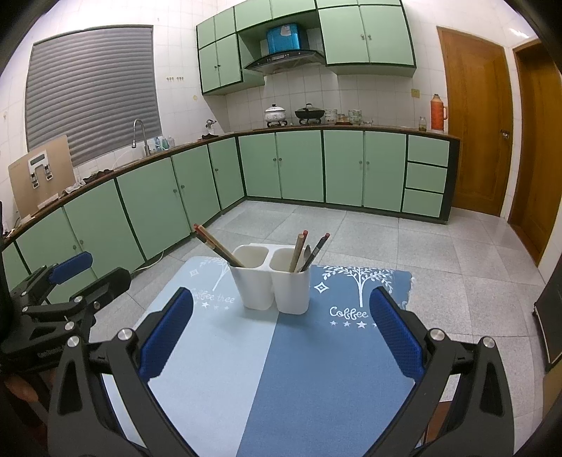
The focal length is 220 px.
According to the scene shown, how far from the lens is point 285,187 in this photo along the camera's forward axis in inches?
84.80

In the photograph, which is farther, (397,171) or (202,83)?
(202,83)

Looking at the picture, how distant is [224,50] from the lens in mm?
1699

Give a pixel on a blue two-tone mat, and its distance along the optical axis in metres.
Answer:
[281,373], 0.302 metres

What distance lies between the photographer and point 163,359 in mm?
70

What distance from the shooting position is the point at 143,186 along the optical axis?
1.299m

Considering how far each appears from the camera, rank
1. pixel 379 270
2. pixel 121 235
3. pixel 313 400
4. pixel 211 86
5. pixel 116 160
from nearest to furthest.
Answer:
pixel 313 400, pixel 379 270, pixel 121 235, pixel 116 160, pixel 211 86

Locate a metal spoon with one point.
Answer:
[306, 255]

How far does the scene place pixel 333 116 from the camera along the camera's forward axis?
1686 mm

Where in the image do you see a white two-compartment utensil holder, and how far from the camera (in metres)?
(272, 285), 0.392 metres

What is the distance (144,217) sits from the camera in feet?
4.432

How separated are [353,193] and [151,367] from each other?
1.954 meters

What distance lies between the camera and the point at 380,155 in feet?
5.126

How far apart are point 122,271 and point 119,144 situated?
2073 mm

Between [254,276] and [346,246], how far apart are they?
1.200 meters

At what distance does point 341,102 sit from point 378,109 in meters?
0.389

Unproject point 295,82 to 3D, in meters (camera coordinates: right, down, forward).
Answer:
(0.156, -1.653, 2.010)

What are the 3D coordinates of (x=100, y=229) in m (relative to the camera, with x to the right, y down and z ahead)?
(-1.203, -0.005, 1.052)

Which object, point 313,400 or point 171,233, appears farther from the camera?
point 171,233

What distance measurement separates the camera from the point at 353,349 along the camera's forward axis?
1.062 feet
